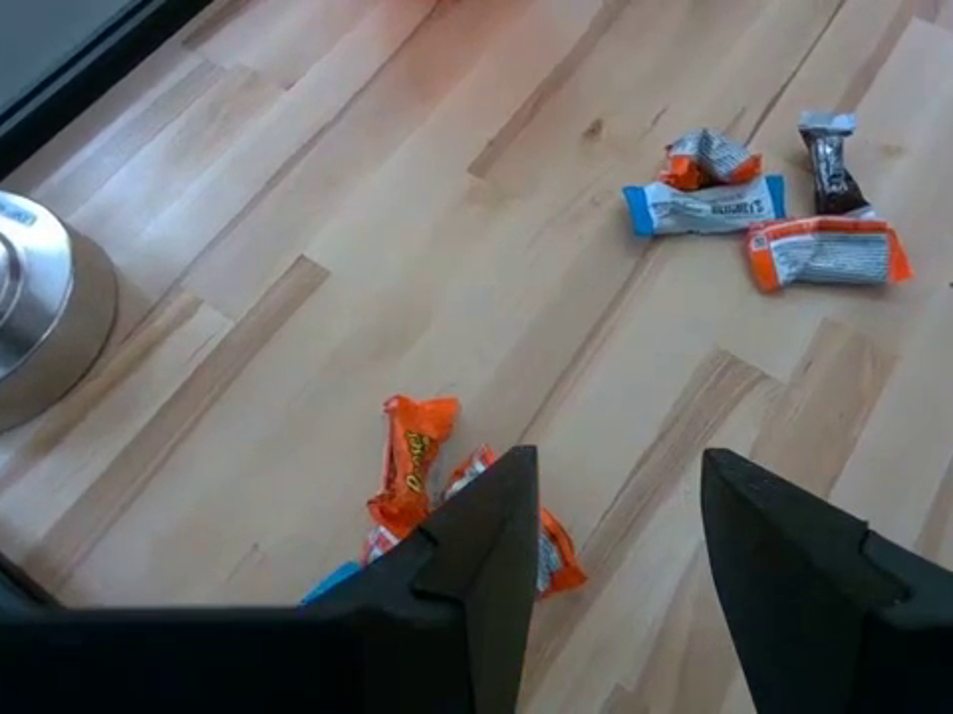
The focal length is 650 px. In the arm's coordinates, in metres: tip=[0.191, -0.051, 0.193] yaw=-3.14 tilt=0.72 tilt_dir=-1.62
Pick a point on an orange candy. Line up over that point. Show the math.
Orange candy: pixel (415, 461)
Going straight down, the gripper lands at: (568, 559)
Gap right in the image ≈ -0.070 m
Gap up in the image ≈ 0.042 m
Image right, in the arm's axes = (cos(yaw), sin(yaw)) = (cos(-3.14), sin(-3.14)) = (-1.000, -0.002)
Image up, in the arm's axes = (-sin(yaw), cos(yaw)) = (0.002, -1.000)
Move = gap right × image right + gap up × image up = -0.070 × (-1.000, -0.002) + 0.042 × (0.002, -1.000) = (0.070, -0.042) m
Goal = tip + move = (0.191, -0.051) + (0.070, -0.042) = (0.261, -0.093) m
Distance to move = √(0.070² + (-0.042)²) = 0.082 m
Lined up to begin with (within 0.02 m)? 0.082 ≥ 0.02, so no
